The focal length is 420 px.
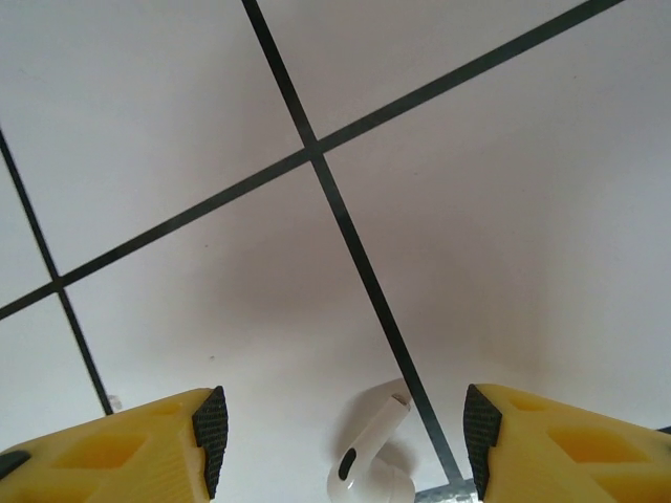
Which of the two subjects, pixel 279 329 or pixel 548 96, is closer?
pixel 548 96

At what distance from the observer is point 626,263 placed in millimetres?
98

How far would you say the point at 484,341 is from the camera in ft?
0.350

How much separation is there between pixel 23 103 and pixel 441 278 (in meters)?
0.148

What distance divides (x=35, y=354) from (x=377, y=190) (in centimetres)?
13.3

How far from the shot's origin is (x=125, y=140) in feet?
0.425

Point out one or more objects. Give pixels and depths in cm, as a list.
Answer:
- white earbud (369,461): 11.3 cm
- tiled table (472,157): 10.5 cm

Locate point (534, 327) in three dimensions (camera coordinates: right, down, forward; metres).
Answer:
(0.050, 0.018, 0.104)

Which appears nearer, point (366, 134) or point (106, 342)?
point (366, 134)

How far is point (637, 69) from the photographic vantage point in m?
0.094

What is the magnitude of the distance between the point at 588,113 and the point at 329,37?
0.068 metres

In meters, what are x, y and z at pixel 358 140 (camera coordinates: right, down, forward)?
(0.006, -0.031, 0.112)

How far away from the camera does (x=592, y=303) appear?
10.0cm

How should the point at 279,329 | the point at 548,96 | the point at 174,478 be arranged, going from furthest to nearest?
the point at 279,329 > the point at 548,96 > the point at 174,478

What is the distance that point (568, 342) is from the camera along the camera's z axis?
0.102m

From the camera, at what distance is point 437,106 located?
0.347ft

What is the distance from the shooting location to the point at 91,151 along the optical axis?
0.133 metres

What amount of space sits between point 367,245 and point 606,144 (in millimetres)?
62
